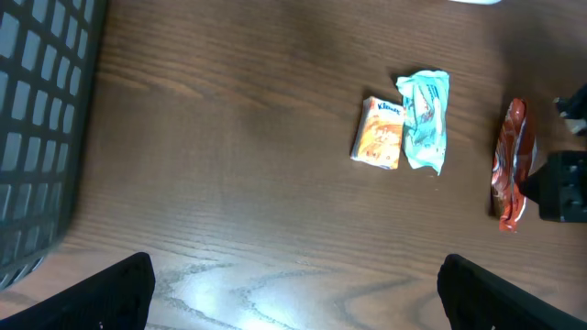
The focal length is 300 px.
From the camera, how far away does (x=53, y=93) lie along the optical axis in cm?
26.1

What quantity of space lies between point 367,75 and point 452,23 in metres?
0.143

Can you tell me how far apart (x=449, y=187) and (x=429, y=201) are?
0.109ft

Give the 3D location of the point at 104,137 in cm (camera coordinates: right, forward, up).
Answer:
(-21.0, 32.3, 3.1)

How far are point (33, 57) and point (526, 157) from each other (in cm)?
51.1

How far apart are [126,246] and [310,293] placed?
0.212m

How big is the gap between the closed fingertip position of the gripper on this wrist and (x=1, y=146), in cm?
24.3

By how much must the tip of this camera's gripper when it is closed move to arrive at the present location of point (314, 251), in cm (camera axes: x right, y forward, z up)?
(2.2, 25.3, -6.7)

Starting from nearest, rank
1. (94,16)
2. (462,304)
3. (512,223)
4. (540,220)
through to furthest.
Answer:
(462,304) < (94,16) < (512,223) < (540,220)

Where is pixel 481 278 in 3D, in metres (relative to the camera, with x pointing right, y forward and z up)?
(0.047, 0.076, -0.029)

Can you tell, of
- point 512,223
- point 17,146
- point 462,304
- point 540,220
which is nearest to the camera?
point 462,304

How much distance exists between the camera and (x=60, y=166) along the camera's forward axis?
284mm

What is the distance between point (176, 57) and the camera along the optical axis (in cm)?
33.9

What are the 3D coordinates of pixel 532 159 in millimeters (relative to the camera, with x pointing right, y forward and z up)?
(293, 365, 8)

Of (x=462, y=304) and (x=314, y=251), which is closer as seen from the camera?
(x=462, y=304)

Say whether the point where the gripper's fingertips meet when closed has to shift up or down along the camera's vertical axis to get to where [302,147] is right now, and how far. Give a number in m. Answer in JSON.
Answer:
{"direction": "up", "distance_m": 0.055}

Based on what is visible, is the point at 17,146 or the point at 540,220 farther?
the point at 540,220

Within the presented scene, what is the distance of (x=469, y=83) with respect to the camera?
38.9 cm

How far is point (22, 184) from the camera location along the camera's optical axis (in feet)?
0.770

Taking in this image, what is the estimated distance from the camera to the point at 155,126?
0.331m

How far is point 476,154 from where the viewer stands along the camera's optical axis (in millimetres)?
385

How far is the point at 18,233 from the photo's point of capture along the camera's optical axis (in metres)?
0.235

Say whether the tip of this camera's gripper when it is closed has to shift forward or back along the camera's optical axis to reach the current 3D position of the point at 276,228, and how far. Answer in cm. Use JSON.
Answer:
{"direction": "forward", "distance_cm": 24.9}

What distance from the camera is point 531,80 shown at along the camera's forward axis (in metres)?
0.402

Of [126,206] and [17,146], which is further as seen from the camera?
[126,206]

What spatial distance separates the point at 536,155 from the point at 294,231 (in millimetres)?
340

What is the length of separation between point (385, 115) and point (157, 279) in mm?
310
